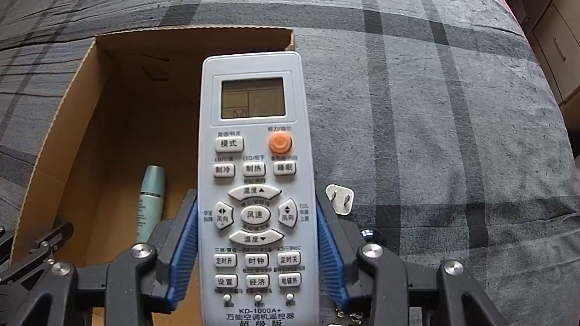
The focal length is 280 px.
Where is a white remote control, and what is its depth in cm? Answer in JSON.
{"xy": [258, 262], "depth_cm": 9.6}
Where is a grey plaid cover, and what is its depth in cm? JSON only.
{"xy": [435, 114], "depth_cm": 30.6}
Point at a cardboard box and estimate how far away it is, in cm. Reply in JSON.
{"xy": [128, 110], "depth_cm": 34.3}
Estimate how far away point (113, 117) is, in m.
0.312
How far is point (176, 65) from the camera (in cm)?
29.5
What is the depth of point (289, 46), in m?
0.217
